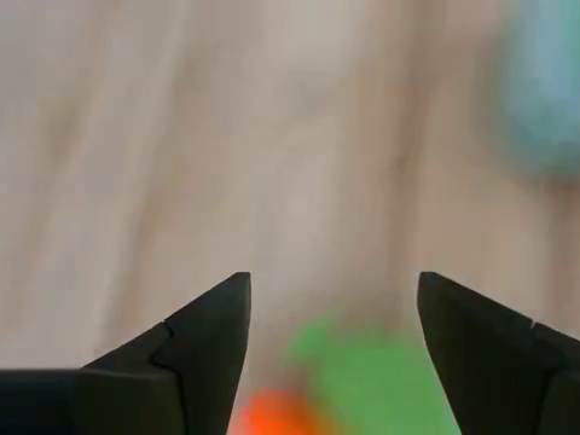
What is the distance between the camera and the surface at column 306, row 115?
That's 213 millimetres.

Estimate how far from the lens the surface at column 531, row 250 is.
Close to 186 millimetres.

What depth would a depth sensor at the camera report for the surface at column 317, row 51?
It's roughly 222 millimetres from the lens.

Between the surface at column 444, row 361 and the surface at column 265, row 279, what's the distance?
The distance is about 114 millimetres.

Measure the surface at column 226, row 214 to the surface at column 306, row 115, straight line.
Around 69 millimetres, point to point.

Depth check: is the surface at column 226, row 214 in front of the surface at column 444, row 361 from the camera's point of view? Answer yes or no.
no

Is the surface at column 265, row 279 out past 400 millimetres from the camera? Answer yes or no.
no

does the camera sit more than 93 millimetres from the surface at column 162, row 202
Answer yes or no.
yes

